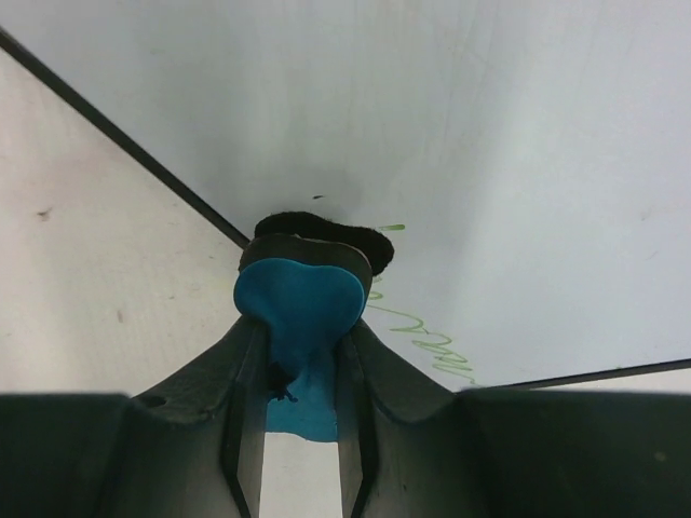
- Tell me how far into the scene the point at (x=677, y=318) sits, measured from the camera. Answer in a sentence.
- The point at (x=677, y=318) lies at roughly 0.276 metres from the camera.
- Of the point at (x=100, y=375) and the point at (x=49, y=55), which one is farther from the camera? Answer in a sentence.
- In this photo, of the point at (x=49, y=55) and the point at (x=100, y=375), the more distant one is the point at (x=100, y=375).
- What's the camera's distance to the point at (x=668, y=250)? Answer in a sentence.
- The distance from the camera to the point at (x=668, y=250) is 0.254 metres.
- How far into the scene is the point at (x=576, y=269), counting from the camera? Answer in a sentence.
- The camera is separated from the point at (x=576, y=269) by 0.242 metres.
